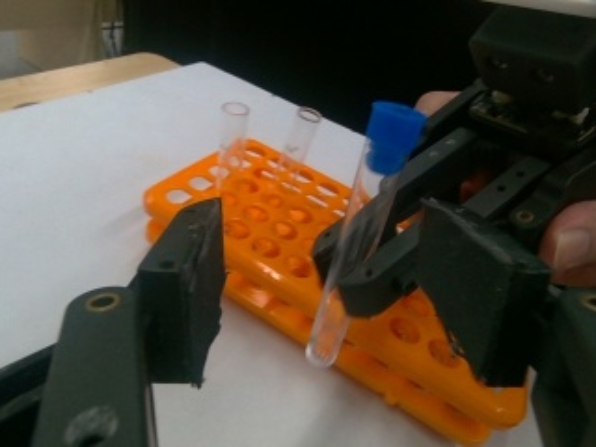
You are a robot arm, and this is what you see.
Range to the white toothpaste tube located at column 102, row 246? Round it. I can't tell, because I don't see any white toothpaste tube.
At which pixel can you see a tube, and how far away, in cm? column 356, row 231, 14cm
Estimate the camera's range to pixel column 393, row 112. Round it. 12cm
